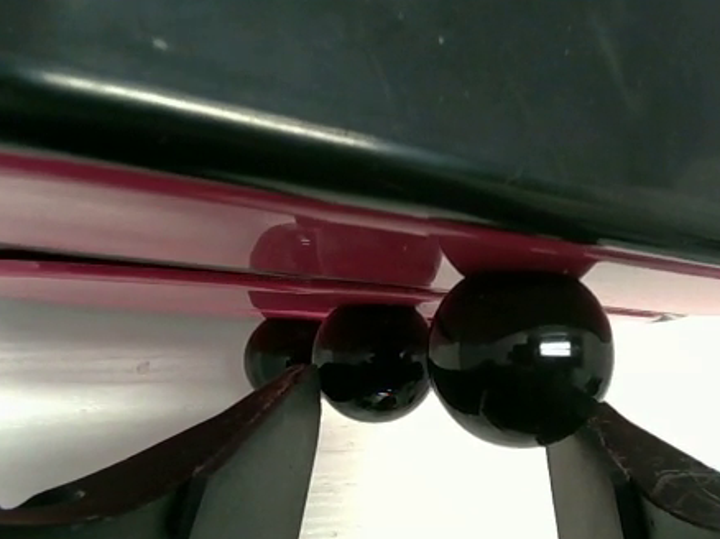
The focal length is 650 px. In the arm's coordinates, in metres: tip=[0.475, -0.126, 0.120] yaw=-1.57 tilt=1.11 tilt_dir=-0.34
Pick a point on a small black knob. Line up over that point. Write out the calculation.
Small black knob: pixel (521, 354)
Where the gripper would land: (419, 382)
Error right in the picture ~ -0.015 m (measured in the arm's xy plane; from this camera angle, the point appears right of the landing spot)
Error up in the picture ~ 0.004 m
Picture right, in the arm's axes = (cos(yaw), sin(yaw)) = (cos(-1.57), sin(-1.57)) = (0.001, -1.000)
Picture up, in the arm's axes = (-sin(yaw), cos(yaw)) = (1.000, 0.001)
Move = error right * picture right + error up * picture up = -0.015 * (0.001, -1.000) + 0.004 * (1.000, 0.001) = (0.004, 0.015) m
Goal = tip + move = (0.475, -0.126) + (0.004, 0.015) = (0.479, -0.111) m
Length of the move = sqrt(0.004**2 + 0.015**2) = 0.016 m
Already lined up (within 0.02 m)? 0.016 < 0.02, so yes
